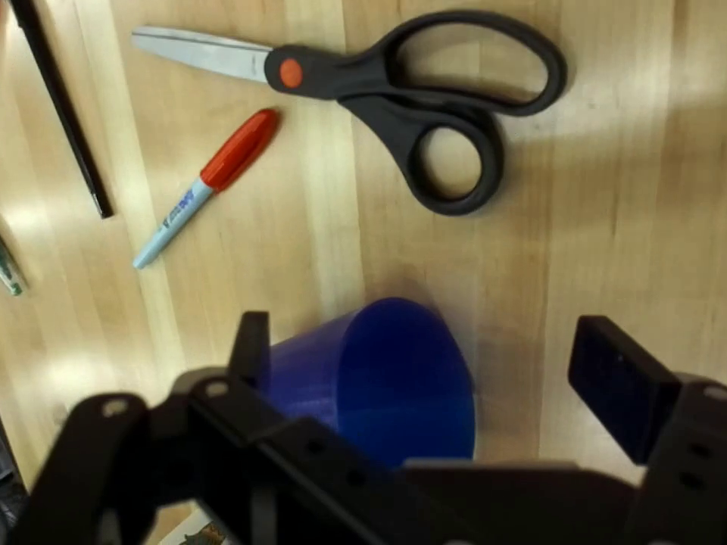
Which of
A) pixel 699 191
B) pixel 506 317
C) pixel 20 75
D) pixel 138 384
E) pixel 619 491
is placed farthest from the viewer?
pixel 138 384

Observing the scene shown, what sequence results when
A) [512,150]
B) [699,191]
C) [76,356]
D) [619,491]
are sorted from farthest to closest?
[76,356] → [512,150] → [699,191] → [619,491]

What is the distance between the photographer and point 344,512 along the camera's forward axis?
7.6 centimetres

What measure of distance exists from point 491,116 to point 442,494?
146 millimetres

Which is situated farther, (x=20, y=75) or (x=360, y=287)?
(x=20, y=75)

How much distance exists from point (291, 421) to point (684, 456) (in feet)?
0.21

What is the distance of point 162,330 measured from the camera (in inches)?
13.16

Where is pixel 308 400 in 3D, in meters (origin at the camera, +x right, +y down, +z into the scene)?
(-0.019, 0.044, 0.190)

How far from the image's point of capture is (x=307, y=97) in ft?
0.72

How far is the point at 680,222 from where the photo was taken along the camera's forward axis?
0.18 meters

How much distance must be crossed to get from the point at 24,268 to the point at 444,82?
0.34 metres

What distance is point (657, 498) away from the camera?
0.265ft

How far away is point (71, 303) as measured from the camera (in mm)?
376

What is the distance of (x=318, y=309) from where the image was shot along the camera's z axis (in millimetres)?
268

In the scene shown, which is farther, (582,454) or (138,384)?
(138,384)

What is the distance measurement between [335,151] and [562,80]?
92 mm

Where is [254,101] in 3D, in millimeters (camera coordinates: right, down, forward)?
(-49, -76, 243)

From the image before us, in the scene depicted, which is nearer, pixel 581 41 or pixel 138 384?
pixel 581 41

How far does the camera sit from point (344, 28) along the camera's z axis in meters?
0.21

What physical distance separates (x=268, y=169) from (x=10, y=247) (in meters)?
0.26

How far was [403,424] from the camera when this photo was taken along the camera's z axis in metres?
0.20

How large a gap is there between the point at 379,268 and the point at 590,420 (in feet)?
0.34

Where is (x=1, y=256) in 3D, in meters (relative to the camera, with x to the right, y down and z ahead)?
(-0.265, -0.011, 0.389)
